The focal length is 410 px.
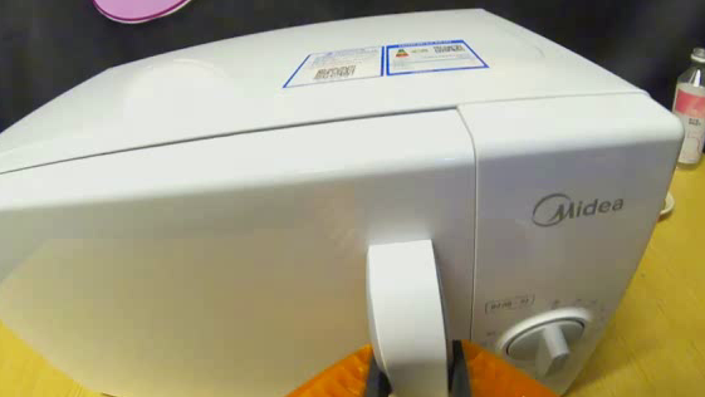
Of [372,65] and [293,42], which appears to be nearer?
[372,65]

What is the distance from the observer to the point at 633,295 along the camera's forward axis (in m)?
0.294

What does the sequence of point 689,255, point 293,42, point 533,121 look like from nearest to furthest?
1. point 533,121
2. point 293,42
3. point 689,255

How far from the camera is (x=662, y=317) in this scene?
0.264 m

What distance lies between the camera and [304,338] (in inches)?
6.22

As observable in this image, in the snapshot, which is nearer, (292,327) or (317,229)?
(317,229)

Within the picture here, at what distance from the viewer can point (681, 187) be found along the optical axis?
397mm

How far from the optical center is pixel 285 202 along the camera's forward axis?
11.4 centimetres

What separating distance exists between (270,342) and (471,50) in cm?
17.5

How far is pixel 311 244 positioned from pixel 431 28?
0.602 ft

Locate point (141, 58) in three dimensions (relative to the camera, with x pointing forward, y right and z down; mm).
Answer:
(530, -337, -236)

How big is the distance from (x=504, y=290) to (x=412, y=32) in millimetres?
178

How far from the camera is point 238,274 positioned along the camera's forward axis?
0.135 meters

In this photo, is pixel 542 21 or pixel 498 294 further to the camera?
pixel 542 21

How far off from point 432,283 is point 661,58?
0.616m

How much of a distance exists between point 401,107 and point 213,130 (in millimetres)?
65

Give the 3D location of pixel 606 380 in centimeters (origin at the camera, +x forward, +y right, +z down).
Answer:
(23.7, 18.8, 16.6)

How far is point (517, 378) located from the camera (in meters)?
0.107

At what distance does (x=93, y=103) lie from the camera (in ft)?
0.696

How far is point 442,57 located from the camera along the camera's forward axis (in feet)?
0.545

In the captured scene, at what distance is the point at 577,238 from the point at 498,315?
0.162ft

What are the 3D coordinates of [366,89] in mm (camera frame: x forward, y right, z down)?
(140, 4, -44)

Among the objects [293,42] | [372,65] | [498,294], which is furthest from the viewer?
[293,42]
